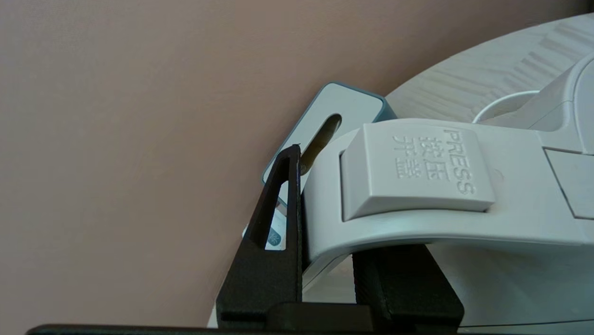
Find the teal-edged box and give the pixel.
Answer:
(339, 111)
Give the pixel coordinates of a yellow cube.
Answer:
not found
